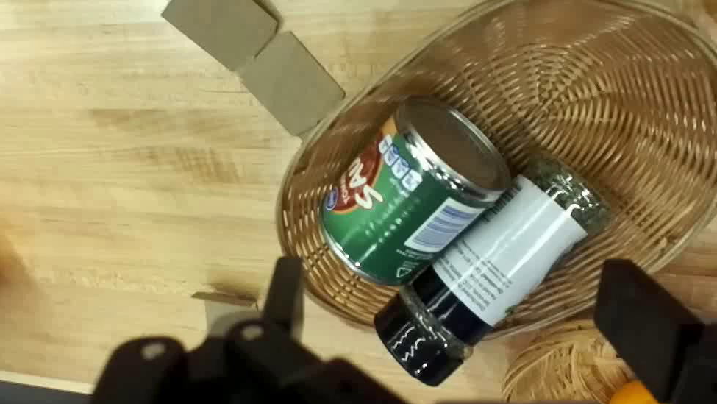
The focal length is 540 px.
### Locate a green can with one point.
[396, 211]

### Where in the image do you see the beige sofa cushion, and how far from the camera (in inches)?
I can't answer that: there isn't a beige sofa cushion in the photo.

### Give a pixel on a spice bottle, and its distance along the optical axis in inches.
[507, 251], 10.2 inches

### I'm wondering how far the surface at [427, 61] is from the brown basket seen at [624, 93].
3.8 inches

